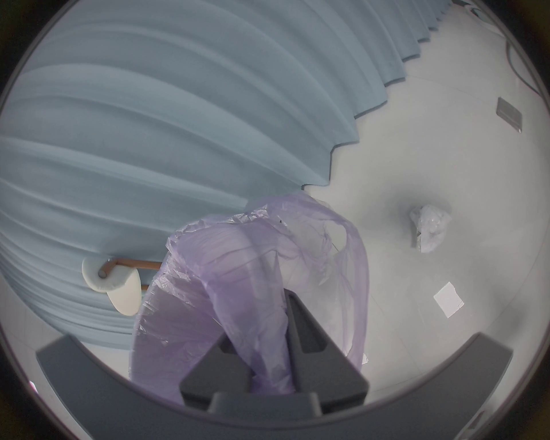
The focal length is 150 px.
Which is the more faraway one, the spot at 222,117 or the spot at 333,135?
Options: the spot at 333,135 | the spot at 222,117

the spot at 333,135

Which is the more faraway one, the spot at 250,83 or the spot at 333,116?
Options: the spot at 333,116 | the spot at 250,83

the spot at 333,116

Which is the more faraway one, the spot at 178,178 or the spot at 228,176?
Options: the spot at 228,176 | the spot at 178,178

the spot at 228,176

